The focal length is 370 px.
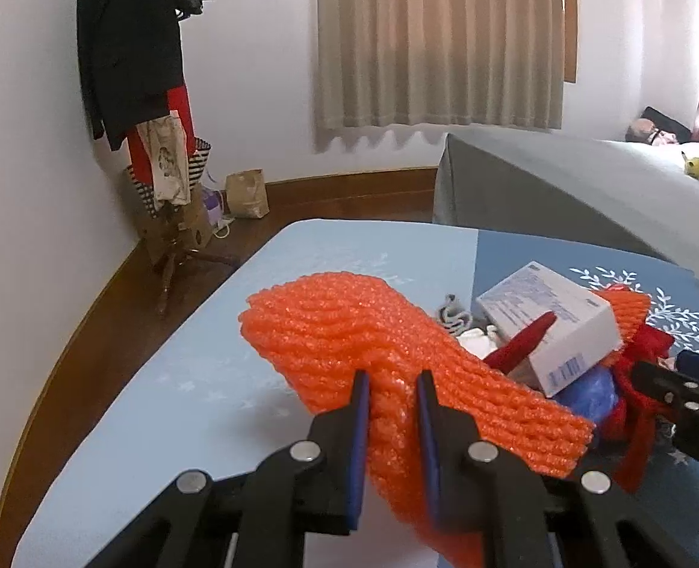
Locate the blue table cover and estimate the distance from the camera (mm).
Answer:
(162, 379), 282 mm

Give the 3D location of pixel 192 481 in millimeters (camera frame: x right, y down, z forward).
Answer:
(-35, 41, 66)

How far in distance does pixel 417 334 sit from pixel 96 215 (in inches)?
57.70

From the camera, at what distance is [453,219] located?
166.2 cm

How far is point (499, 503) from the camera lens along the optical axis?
5.6cm

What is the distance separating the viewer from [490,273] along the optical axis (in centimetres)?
38.3

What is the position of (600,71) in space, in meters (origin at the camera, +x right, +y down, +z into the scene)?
(1.768, -1.598, 1.905)

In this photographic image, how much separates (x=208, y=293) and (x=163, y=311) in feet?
0.665

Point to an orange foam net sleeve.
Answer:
[366,343]

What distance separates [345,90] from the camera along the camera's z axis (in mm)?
1836

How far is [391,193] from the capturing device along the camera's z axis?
221.9 centimetres

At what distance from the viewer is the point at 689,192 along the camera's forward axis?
2.792 feet

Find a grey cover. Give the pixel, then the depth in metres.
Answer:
(601, 186), 0.825 metres

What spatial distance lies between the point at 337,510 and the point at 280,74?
6.997 ft

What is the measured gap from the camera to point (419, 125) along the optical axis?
2.022m

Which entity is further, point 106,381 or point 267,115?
point 267,115

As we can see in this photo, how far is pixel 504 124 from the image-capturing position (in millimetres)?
1977

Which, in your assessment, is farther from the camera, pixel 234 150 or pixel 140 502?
pixel 234 150

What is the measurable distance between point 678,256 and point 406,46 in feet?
5.789

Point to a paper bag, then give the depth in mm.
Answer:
(245, 193), 2002 mm

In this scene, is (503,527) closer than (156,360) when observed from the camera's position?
Yes
